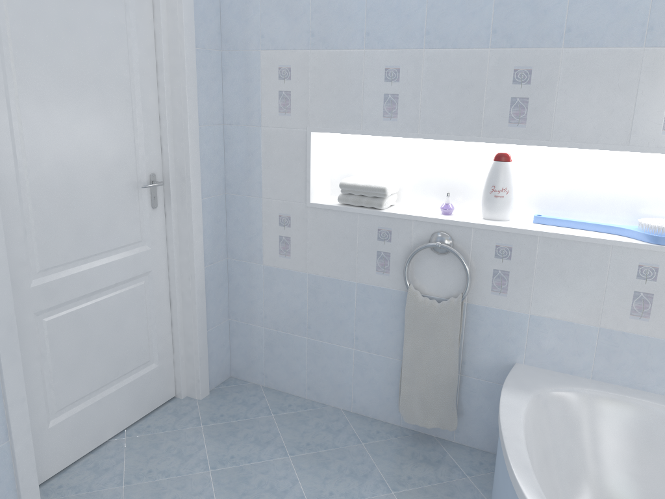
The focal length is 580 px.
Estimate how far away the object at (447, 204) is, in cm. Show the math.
Edges: (450, 194), (441, 213)
Actual size ~ 8.7 cm
Size in the image = sqrt((450 - 441)**2 + (213 - 194)**2) = 21 px
Depth = focal length * actual size / size in the image = 580 * 8.7 / 21 = 240.3 cm
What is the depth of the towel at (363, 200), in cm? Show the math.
Edges: (338, 201), (396, 201)
Actual size ~ 26.1 cm
Size in the image = 396 - 338 = 58 px
Depth = focal length * actual size / size in the image = 580 * 26.1 / 58 = 261.0 cm
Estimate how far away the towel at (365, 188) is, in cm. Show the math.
Edges: (339, 184), (399, 188)
Actual size ~ 26.9 cm
Size in the image = sqrt((399 - 339)**2 + (188 - 184)**2) = 60 px
Depth = focal length * actual size / size in the image = 580 * 26.9 / 60 = 260.0 cm
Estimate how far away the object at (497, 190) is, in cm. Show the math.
Edges: (502, 152), (495, 220)
Actual size ~ 27.5 cm
Size in the image = sqrt((502 - 495)**2 + (220 - 152)**2) = 68 px
Depth = focal length * actual size / size in the image = 580 * 27.5 / 68 = 234.6 cm
